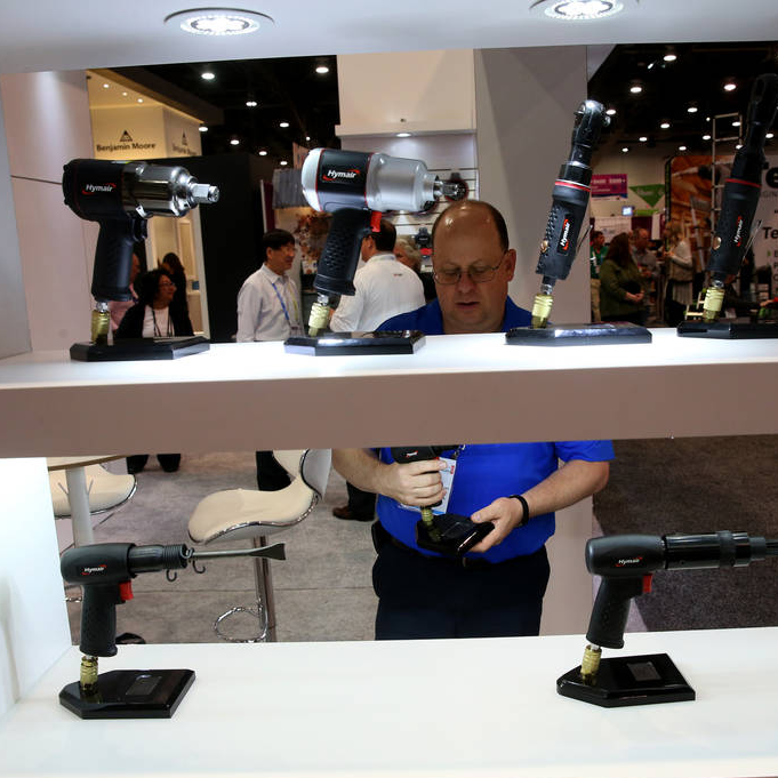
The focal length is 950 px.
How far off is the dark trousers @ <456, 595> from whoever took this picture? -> The dark trousers @ <456, 595> sits about 6 ft away.
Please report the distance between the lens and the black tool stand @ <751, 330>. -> The black tool stand @ <751, 330> sits about 4 ft away.
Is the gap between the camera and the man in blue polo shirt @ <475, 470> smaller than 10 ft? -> yes
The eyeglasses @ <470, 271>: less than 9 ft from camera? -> yes
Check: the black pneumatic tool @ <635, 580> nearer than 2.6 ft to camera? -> no
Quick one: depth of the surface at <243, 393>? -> 3 ft.
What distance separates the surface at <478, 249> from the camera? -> The camera is 6 ft from the surface at <478, 249>.
